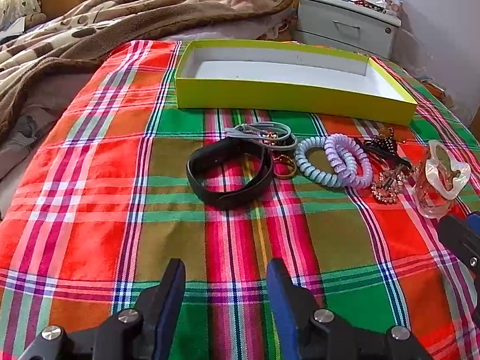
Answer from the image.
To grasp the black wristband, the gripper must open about 62 millimeters.
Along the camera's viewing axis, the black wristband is 192 millimeters out.
